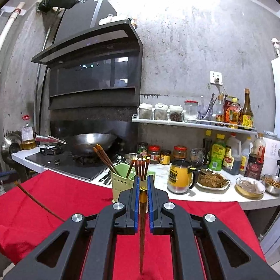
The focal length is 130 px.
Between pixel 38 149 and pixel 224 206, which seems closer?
pixel 224 206

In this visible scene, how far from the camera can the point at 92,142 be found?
0.929m

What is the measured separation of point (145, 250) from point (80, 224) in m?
0.308

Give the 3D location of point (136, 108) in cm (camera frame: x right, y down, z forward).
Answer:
(-2.3, -22.0, 90.2)

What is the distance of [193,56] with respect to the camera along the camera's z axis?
0.731m

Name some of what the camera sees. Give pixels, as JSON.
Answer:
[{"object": "chopstick", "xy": [142, 213]}]

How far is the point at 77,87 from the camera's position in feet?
3.036

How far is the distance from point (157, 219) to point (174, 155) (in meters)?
0.792

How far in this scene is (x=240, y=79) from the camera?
0.670 metres

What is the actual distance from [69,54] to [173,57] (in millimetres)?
798

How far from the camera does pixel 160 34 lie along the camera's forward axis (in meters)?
0.749

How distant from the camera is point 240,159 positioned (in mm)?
665

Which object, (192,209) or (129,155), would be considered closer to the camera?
(192,209)

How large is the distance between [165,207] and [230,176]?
821 millimetres

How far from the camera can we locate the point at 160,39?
2.494 feet

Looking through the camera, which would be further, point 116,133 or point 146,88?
point 116,133

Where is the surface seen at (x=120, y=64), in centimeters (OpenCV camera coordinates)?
(-13.3, -52.2, 80.8)

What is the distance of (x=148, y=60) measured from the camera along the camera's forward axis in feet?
2.677
